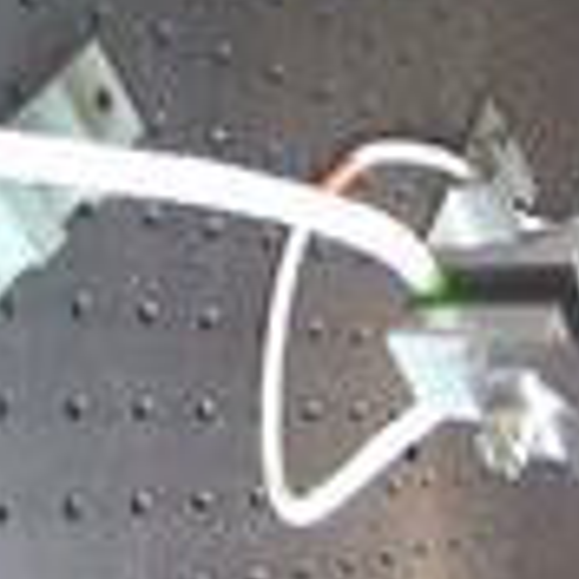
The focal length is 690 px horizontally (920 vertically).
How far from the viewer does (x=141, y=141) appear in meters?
0.23

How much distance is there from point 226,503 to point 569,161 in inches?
11.03

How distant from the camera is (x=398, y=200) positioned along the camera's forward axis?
0.31 metres

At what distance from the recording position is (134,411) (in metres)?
0.23

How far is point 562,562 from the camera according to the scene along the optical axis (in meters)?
0.40

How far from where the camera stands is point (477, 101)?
348mm

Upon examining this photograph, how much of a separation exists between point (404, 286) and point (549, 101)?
6.28 inches

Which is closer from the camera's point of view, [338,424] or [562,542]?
[338,424]

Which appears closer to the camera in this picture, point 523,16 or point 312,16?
point 312,16

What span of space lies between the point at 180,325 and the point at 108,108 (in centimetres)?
6.2

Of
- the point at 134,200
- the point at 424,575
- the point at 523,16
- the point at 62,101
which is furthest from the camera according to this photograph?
the point at 523,16

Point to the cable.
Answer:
(161, 174)

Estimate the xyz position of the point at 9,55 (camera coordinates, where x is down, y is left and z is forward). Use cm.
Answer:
(-5.6, 8.8, 20.3)

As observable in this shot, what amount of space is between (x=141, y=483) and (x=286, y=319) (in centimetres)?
7.5

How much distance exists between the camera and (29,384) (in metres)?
0.21

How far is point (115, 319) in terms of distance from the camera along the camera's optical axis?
0.23 metres

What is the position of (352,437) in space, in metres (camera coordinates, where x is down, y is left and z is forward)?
(0.047, -0.027, 0.289)

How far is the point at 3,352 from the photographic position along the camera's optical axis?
0.20 metres
